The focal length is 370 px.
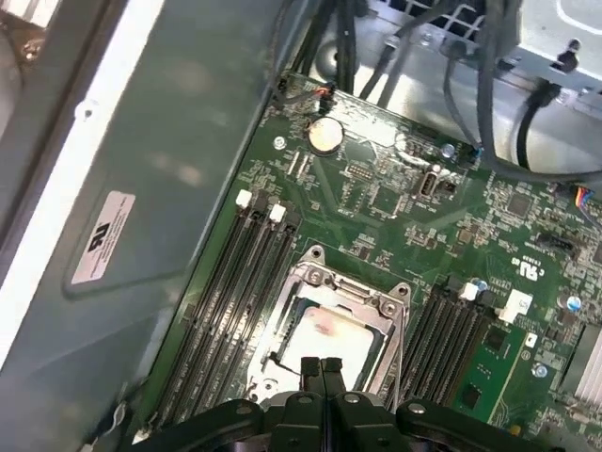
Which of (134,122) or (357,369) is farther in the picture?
(357,369)

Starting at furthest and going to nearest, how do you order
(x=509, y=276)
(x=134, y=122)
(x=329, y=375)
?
(x=509, y=276) > (x=329, y=375) > (x=134, y=122)

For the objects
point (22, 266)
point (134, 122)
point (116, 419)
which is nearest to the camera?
point (22, 266)

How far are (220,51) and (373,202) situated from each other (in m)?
0.125

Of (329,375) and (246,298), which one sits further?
(246,298)

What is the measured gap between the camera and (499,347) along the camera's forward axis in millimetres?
195

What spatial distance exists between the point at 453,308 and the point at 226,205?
14.6 cm

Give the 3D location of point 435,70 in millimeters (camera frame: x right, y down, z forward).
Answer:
(88, -102, 238)

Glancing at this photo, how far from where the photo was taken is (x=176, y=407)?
0.219 meters

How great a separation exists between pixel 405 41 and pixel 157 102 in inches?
7.44

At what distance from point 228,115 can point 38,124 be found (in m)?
0.105

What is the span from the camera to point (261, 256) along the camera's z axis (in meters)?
0.220

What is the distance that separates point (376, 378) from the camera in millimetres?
217

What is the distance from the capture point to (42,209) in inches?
2.97

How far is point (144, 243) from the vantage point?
0.145m

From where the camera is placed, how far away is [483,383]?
19.7cm

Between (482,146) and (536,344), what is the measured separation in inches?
4.81

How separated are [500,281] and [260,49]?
0.186m

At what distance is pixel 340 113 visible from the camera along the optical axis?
0.736ft

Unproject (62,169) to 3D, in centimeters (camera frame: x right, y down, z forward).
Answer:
(-4.8, -1.3, 7.6)

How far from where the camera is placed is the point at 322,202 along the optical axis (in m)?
0.223

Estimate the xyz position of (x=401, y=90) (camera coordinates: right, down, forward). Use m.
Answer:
(0.066, -0.089, 0.238)

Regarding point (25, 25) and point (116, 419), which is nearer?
point (116, 419)
